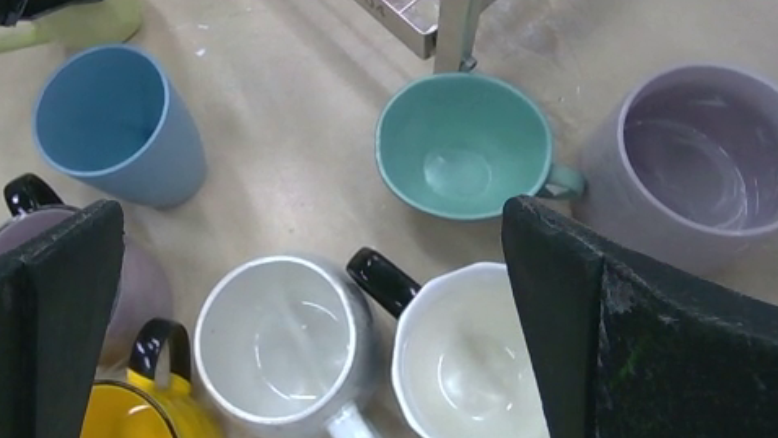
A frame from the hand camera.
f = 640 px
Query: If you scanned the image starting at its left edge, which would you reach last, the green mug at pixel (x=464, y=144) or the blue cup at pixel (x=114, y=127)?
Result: the green mug
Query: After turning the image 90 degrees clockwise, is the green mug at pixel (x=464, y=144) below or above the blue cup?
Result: below
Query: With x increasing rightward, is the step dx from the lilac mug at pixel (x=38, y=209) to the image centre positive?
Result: yes
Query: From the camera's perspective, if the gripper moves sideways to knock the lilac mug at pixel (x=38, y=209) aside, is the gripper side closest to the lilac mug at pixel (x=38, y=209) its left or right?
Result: left
